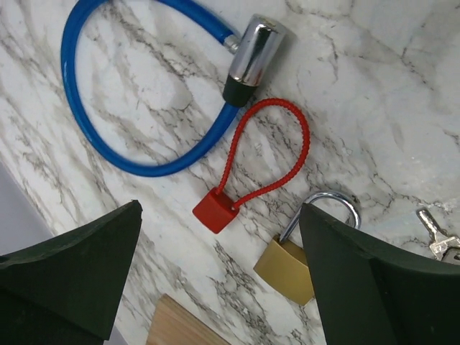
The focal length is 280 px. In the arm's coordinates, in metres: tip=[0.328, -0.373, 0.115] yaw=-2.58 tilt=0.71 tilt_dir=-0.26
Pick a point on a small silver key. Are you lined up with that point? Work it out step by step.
Small silver key: pixel (444, 246)
Spot straight below the gripper: (284, 160)
Error right in the image ≈ 0.118 m
Error up in the image ≈ -0.043 m
Image right, in the arm's axes = (cos(yaw), sin(yaw)) = (cos(-2.58), sin(-2.58)) = (-0.846, -0.533)
Image up, in the arm's axes = (-sin(yaw), cos(yaw)) = (0.533, -0.846)
Move = error right * image right + error up * image up = 0.118 * (-0.846, -0.533) + (-0.043) * (0.533, -0.846) = (-0.123, -0.027) m
Target = tip + move = (0.328, -0.373) + (-0.123, -0.027) = (0.205, -0.400) m
Distance to move = sqrt((-0.123)^2 + (-0.027)^2) = 0.126 m
Lined up (within 0.02 m)? 0.126 >= 0.02, so no
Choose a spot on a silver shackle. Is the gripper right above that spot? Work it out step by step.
Silver shackle: pixel (325, 194)
Spot straight below the gripper: (284, 160)
Error right in the image ≈ 0.035 m
Error up in the image ≈ -0.021 m
Image right, in the arm's axes = (cos(yaw), sin(yaw)) = (cos(-2.58), sin(-2.58)) = (-0.846, -0.533)
Image up, in the arm's axes = (-sin(yaw), cos(yaw)) = (0.533, -0.846)
Move = error right * image right + error up * image up = 0.035 * (-0.846, -0.533) + (-0.021) * (0.533, -0.846) = (-0.041, -0.001) m
Target = tip + move = (0.328, -0.373) + (-0.041, -0.001) = (0.287, -0.374) m
Distance to move = sqrt((-0.041)^2 + (-0.001)^2) = 0.041 m
Lined up (within 0.02 m)? 0.041 >= 0.02, so no
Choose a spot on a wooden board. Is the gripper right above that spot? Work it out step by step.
Wooden board: pixel (175, 326)
Spot straight below the gripper: (284, 160)
Error right in the image ≈ -0.133 m
Error up in the image ≈ -0.254 m
Image right, in the arm's axes = (cos(yaw), sin(yaw)) = (cos(-2.58), sin(-2.58)) = (-0.846, -0.533)
Image up, in the arm's axes = (-sin(yaw), cos(yaw)) = (0.533, -0.846)
Move = error right * image right + error up * image up = -0.133 * (-0.846, -0.533) + (-0.254) * (0.533, -0.846) = (-0.023, 0.286) m
Target = tip + move = (0.328, -0.373) + (-0.023, 0.286) = (0.305, -0.087) m
Distance to move = sqrt((-0.023)^2 + 0.286^2) = 0.287 m
Lined up (within 0.02 m)? 0.287 >= 0.02, so no
